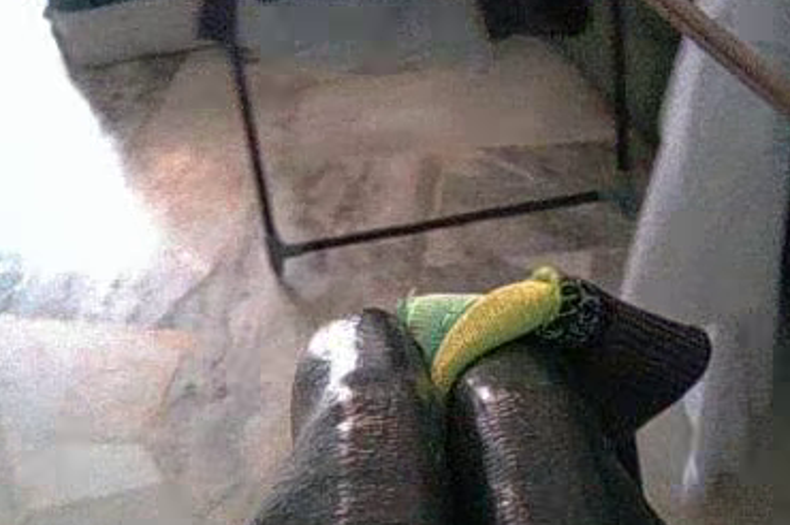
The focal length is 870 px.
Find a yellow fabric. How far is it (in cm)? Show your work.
Pixel: (513, 312)
Edge pixels: (431, 367), (558, 280)
Span in the image = √((558 − 431)² + (367 − 280)²) = 154 px
Real span ≈ 1.5 cm
Distance = focal length × real span ÷ span in the image = 870 × 1.5 ÷ 154 = 8.5 cm
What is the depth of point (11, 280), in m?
1.32
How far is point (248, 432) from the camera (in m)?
1.07
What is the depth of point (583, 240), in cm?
130.8
